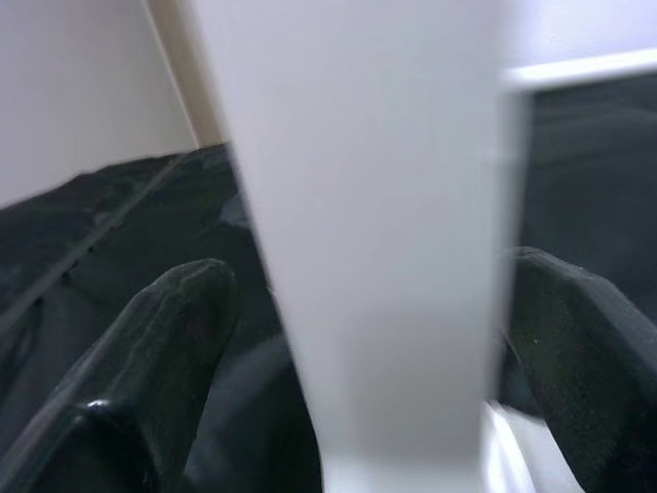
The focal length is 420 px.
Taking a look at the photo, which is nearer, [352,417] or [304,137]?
[304,137]

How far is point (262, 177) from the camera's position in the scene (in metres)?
0.066

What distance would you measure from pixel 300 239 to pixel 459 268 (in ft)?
0.090

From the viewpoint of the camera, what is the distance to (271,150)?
2.50 inches

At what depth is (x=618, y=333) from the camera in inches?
2.46

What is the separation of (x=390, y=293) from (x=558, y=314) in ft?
0.097

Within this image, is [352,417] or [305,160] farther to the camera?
[352,417]

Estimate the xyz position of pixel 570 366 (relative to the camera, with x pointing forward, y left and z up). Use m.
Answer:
(0.071, -0.041, -0.020)

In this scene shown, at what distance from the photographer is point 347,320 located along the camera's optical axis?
78mm

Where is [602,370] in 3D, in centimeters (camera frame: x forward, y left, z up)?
(6.4, -4.1, -1.9)

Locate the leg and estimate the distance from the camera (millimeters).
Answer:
(370, 258), 70 millimeters

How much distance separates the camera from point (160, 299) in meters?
0.072

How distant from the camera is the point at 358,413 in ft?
0.301

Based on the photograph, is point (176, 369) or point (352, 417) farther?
point (352, 417)

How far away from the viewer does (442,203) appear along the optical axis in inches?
2.58

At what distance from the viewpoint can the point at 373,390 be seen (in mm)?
87

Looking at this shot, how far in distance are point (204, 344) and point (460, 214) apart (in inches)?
2.04
